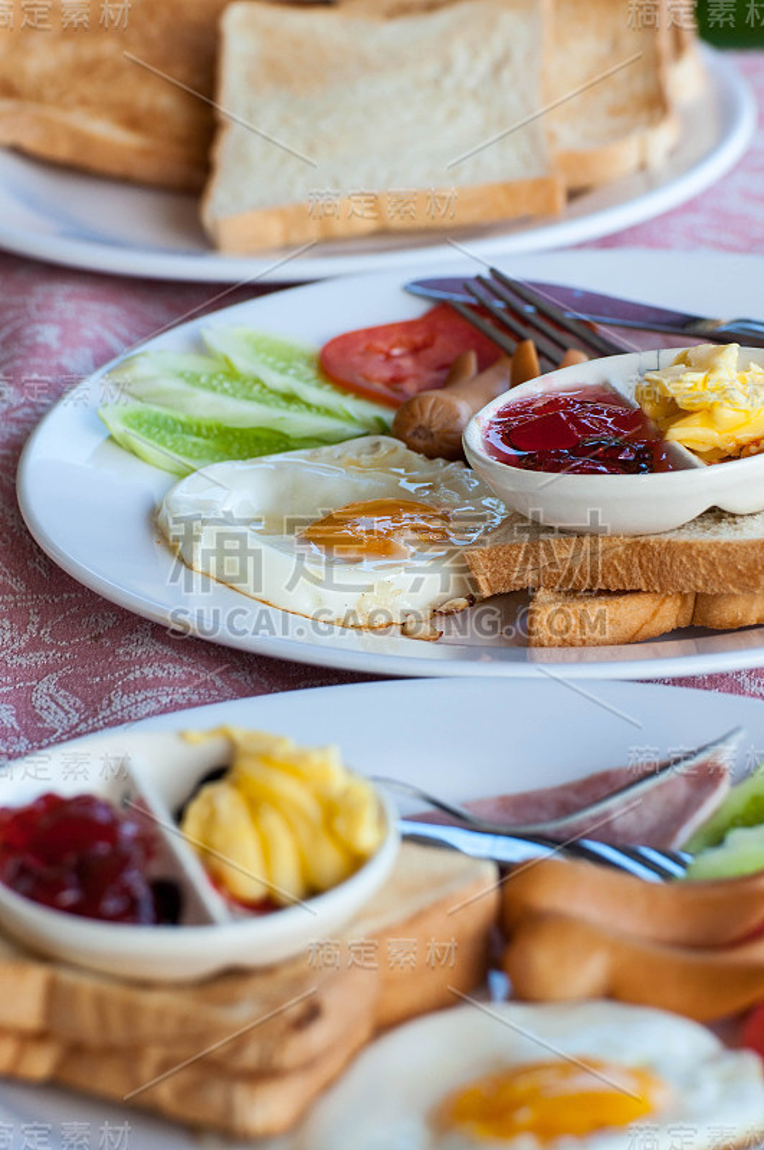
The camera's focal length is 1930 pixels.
The green cucumber seen at (223, 397) is how far from the camera? In cm, please.
About 59.7 cm.

Of pixel (353, 475) and the tomato slice seen at (405, 355), which lies nearer to the camera?
Pixel (353, 475).

Give me the direct distance from the fried egg seen at (334, 531) to the green cucumber seen at (223, 397). In cm, please.
About 10.8 cm.

What depth does the camera see the fried egg seen at (334, 531) at? In cm, please.
About 50.4 cm.

Report the depth value at pixel (507, 436). In cm, please.
About 50.7 cm.

Which of these two is further from the camera: pixel (541, 857), pixel (653, 334)?
Pixel (653, 334).

